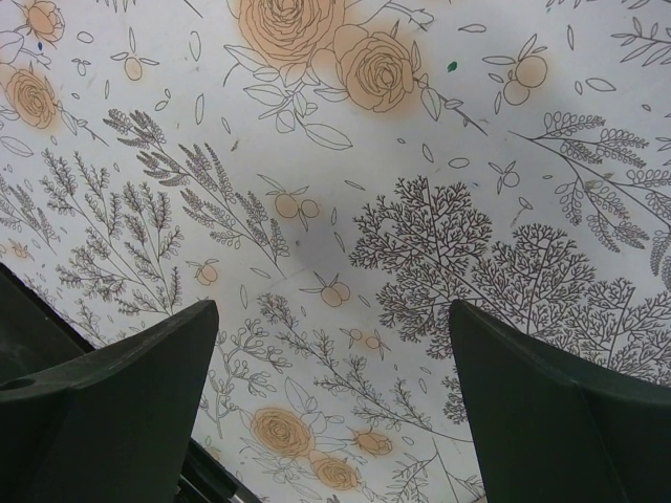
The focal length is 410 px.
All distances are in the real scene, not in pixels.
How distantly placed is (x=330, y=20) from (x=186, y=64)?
6.5 cm

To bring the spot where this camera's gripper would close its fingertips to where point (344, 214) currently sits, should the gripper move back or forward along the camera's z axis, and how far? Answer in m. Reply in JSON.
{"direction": "forward", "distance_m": 0.028}

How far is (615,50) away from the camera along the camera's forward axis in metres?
0.13

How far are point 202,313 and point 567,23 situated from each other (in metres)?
0.15

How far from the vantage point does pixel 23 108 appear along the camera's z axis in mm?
204

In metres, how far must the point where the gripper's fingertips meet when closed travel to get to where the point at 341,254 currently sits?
0.04

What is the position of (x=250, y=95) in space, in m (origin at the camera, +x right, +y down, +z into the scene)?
(-0.035, -0.066, 0.168)

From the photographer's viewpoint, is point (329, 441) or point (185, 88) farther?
point (329, 441)

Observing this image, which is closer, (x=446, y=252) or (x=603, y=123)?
(x=603, y=123)

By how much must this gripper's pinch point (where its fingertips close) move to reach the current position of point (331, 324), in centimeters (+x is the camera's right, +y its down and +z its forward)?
(-0.1, 1.4, 5.4)

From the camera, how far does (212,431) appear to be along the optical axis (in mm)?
265

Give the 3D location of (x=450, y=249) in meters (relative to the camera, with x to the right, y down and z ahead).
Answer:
(0.047, -0.003, 0.170)

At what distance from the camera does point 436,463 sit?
221 mm

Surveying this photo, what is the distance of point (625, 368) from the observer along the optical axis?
0.17 meters

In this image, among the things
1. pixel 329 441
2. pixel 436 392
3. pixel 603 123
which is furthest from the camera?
pixel 329 441

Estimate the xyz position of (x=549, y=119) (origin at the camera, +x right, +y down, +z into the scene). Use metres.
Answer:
(0.074, -0.047, 0.141)

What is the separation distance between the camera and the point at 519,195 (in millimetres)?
154

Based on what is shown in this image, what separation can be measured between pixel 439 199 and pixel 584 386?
0.10 metres

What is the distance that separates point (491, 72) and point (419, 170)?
4.1 centimetres

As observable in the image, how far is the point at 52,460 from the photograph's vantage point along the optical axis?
0.208 ft

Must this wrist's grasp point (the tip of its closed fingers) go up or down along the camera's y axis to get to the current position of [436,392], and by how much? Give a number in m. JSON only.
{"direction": "down", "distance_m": 0.048}

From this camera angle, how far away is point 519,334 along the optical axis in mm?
106

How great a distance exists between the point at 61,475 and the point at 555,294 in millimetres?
167

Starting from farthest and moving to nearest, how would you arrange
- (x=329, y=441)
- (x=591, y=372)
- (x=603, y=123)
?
(x=329, y=441) > (x=603, y=123) > (x=591, y=372)

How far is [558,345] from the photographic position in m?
0.17

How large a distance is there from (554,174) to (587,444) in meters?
0.11
